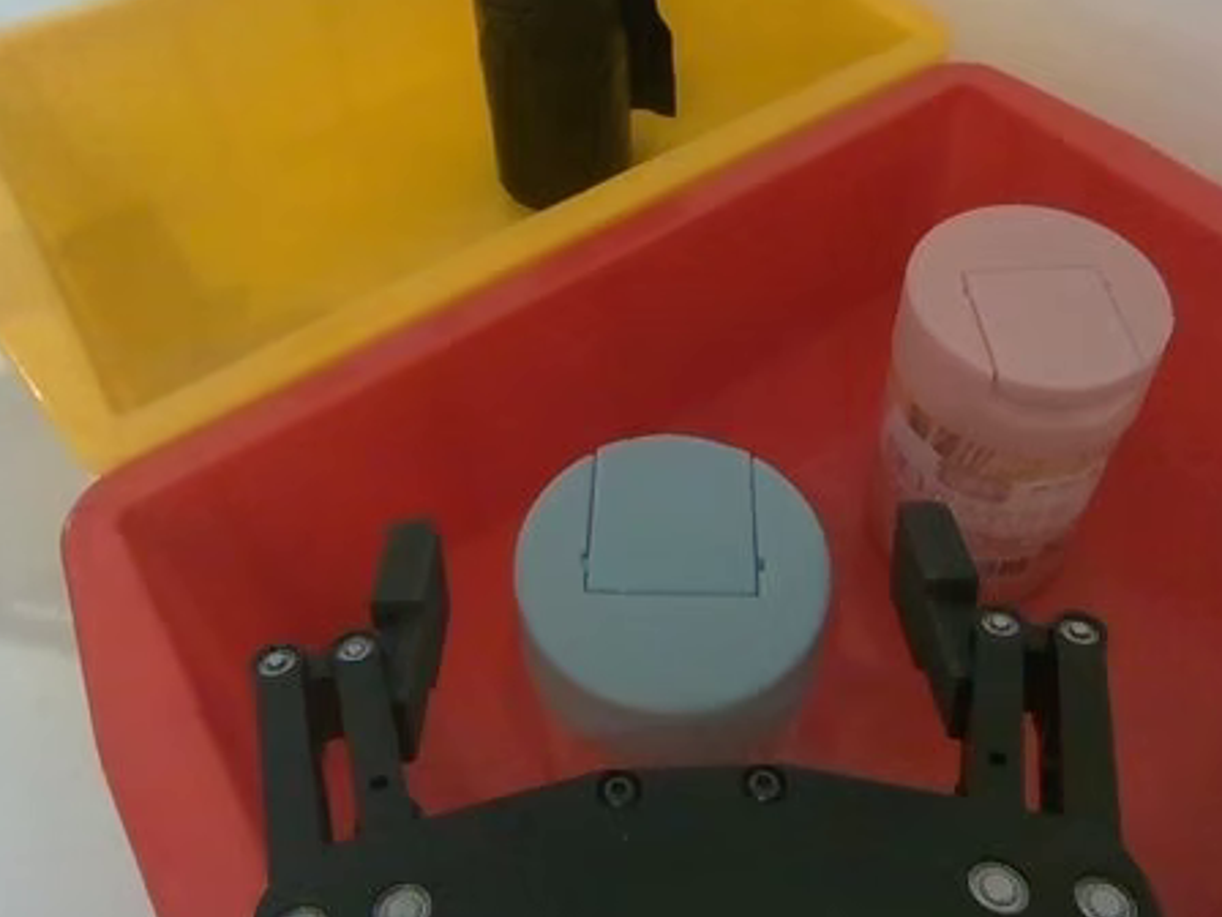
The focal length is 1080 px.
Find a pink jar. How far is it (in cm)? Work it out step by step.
Position in the image: (1037, 323)
Edge pixels: (895, 337), (1115, 447)
Size in the image = √((1115 − 895)² + (447 − 337)²) = 246 px
Physical size ≈ 4.5 cm
Distance = focal length × physical size ÷ size in the image = 1080 × 4.5 ÷ 246 = 19.8 cm
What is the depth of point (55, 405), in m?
0.208
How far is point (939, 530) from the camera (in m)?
0.168
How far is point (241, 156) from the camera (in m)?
0.350
